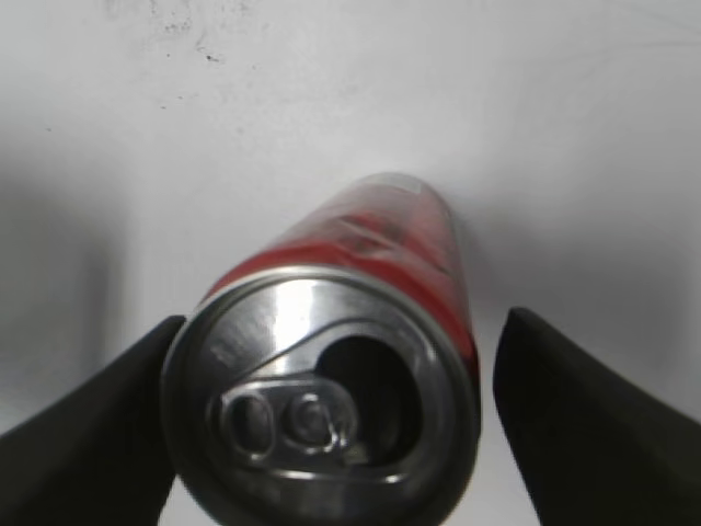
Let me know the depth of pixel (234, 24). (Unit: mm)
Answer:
~221 mm
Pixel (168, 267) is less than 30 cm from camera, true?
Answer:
yes
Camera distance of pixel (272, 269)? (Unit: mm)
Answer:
~89 mm
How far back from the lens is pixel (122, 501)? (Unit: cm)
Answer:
~8 cm
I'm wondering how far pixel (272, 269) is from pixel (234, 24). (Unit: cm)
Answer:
~17 cm
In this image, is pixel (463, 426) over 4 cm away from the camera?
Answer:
yes
